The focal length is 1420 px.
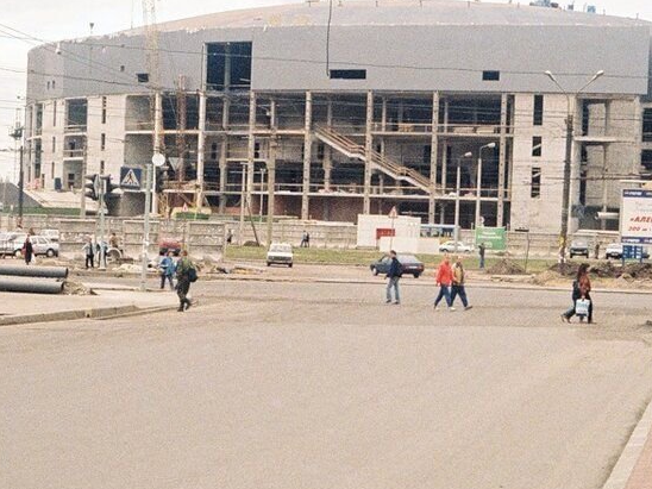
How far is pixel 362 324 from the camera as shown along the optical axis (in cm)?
3415

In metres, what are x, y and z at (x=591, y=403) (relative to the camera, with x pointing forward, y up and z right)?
(17.67, -1.99, 3.32)

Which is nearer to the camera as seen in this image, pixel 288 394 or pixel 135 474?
pixel 135 474

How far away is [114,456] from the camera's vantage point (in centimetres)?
1210

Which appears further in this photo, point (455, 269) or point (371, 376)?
point (455, 269)

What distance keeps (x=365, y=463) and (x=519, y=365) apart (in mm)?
11332

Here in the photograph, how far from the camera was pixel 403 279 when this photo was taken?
2735 inches

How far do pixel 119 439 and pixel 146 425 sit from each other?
3.61 ft

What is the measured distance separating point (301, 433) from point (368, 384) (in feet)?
17.4

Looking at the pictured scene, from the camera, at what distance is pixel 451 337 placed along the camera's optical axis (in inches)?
1174

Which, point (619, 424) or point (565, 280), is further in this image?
point (565, 280)

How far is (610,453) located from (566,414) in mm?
3143

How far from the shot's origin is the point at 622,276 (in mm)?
70257

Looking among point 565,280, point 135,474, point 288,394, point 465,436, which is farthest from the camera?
point 565,280

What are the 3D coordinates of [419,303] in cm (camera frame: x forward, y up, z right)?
(4583, -192, 302)

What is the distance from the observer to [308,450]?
42.0 ft

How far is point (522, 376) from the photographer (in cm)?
2117

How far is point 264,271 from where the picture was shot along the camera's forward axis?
69.2 m

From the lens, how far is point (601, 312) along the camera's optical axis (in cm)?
4385

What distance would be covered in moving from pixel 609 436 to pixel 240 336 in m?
15.0

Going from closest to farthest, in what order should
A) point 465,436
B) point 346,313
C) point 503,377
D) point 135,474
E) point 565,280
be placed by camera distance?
point 135,474 < point 465,436 < point 503,377 < point 346,313 < point 565,280

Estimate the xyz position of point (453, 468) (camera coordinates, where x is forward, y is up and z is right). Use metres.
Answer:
(12.02, -1.90, 1.09)

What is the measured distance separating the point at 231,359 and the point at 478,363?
4064 mm
